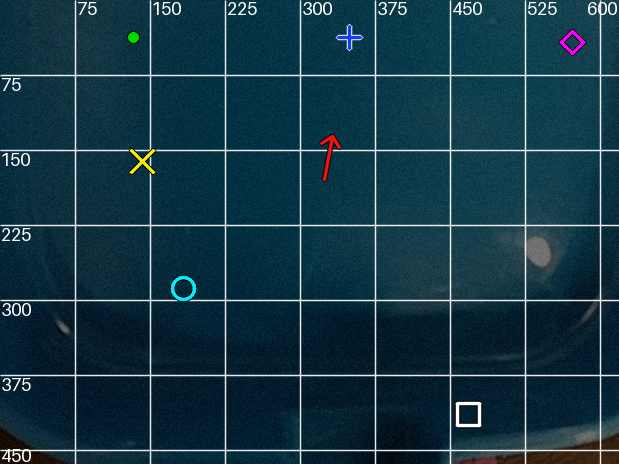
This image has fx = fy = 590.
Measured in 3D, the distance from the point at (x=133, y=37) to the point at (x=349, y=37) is 0.034 meters.
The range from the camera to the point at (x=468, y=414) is 0.076 meters.
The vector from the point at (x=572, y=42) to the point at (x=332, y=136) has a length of 0.046 meters.
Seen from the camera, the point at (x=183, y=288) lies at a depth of 0.088 meters.
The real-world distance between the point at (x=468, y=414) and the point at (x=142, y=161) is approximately 0.060 meters.
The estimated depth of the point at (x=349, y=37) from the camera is 0.089 meters.
